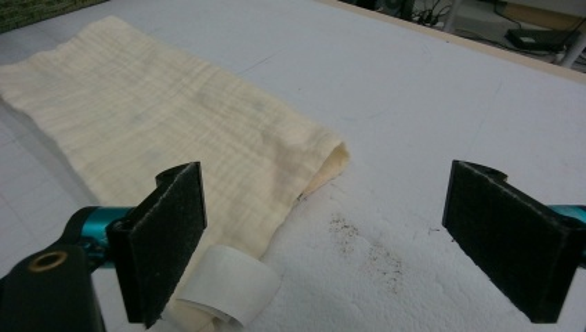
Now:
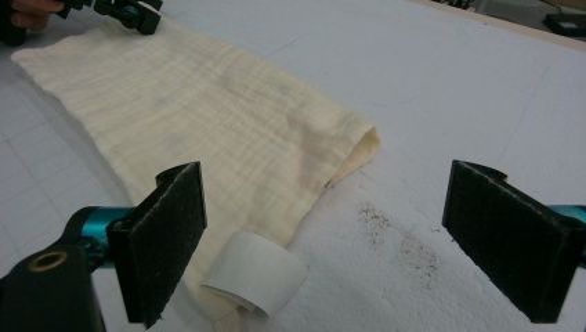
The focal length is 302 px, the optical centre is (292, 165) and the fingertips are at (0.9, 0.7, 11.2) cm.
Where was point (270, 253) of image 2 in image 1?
[244, 265]
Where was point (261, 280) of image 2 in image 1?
[236, 291]
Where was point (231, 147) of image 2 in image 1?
[207, 162]
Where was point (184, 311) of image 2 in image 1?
[160, 326]
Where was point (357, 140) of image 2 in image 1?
[327, 154]
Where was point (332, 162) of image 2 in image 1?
[303, 176]
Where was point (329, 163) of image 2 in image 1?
[301, 177]
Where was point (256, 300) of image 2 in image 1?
[231, 311]
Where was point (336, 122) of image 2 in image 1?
[308, 138]
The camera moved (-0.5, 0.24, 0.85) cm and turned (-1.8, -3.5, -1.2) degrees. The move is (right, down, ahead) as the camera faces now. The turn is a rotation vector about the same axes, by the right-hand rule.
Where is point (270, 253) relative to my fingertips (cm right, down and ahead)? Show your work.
Match in image 1: (244, 265)
Lens distortion: small
Without the rotation = (244, 265) rotated by (1.8, 3.5, 1.2) degrees = (261, 253)
Shift in x = 261 - 270 = -9 px, too small to triangulate
Depth: about 14.9 cm
Right of the camera = (x - centre x) * depth / focal length = (270 - 292) * 14.9 / 302 = -1.1 cm
Down from the camera = (y - centre y) * depth / focal length = (253 - 165) * 14.9 / 302 = 4.3 cm
Offset = (right, down, depth) - fingertips = (-1.1, 4.3, 14.9) - (0.9, 0.7, 11.2) = (-2.0, 3.6, 3.7) cm
If I closed now, would that point be between the fingertips? no
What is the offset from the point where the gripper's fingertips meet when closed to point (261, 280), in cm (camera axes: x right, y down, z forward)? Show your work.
Match in image 1: (236, 291)
Lens distortion: small
Without the rotation = (236, 291) rotated by (1.8, 3.5, 1.2) degrees = (253, 278)
Shift in x = 253 - 261 = -8 px, too small to triangulate
Depth: about 14.0 cm
Right of the camera = (x - centre x) * depth / focal length = (261 - 292) * 14.0 / 302 = -1.4 cm
Down from the camera = (y - centre y) * depth / focal length = (280 - 165) * 14.0 / 302 = 5.3 cm
Offset = (right, down, depth) - fingertips = (-1.4, 5.3, 14.0) - (0.9, 0.7, 11.2) = (-2.3, 4.6, 2.8) cm
If I closed now, would that point be between the fingertips? no
